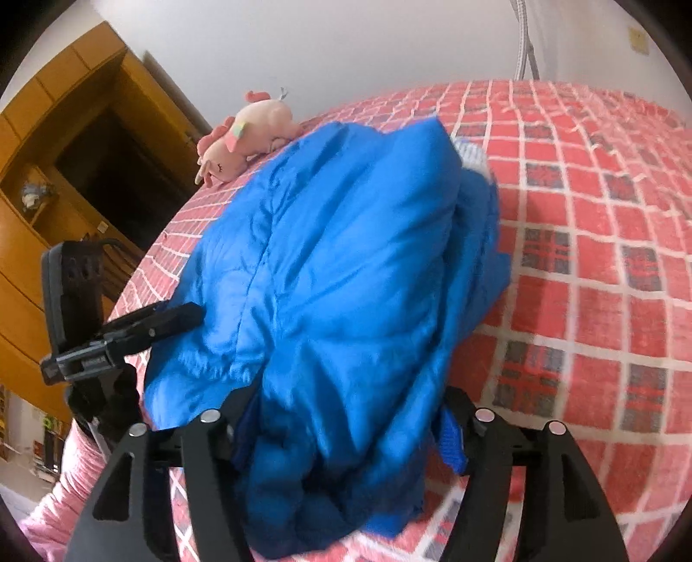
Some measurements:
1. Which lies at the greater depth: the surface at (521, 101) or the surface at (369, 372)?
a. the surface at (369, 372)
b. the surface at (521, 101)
b.
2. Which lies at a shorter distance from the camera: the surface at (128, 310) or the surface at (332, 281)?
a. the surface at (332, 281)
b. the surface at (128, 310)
a.
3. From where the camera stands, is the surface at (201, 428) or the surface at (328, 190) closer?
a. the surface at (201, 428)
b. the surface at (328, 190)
a.
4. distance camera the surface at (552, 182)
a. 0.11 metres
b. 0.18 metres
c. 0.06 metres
b.
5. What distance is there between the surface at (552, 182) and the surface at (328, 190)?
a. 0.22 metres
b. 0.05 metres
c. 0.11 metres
a.
